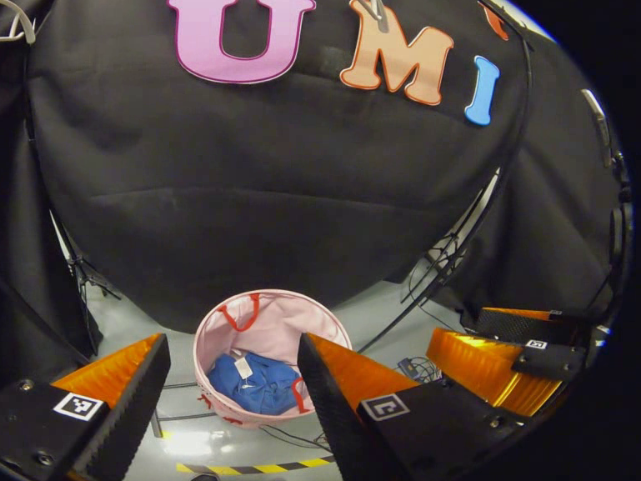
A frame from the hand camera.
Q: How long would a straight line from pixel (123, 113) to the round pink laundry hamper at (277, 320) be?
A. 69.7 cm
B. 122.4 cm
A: A
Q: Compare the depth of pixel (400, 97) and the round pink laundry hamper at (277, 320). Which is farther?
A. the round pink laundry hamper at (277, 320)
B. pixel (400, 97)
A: A
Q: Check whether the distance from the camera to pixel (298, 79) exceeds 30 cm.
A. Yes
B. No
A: A
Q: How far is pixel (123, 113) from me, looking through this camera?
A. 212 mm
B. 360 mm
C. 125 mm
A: B
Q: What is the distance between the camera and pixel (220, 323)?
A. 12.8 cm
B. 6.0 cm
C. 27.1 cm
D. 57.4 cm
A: D
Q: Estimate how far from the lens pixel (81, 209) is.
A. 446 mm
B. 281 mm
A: A
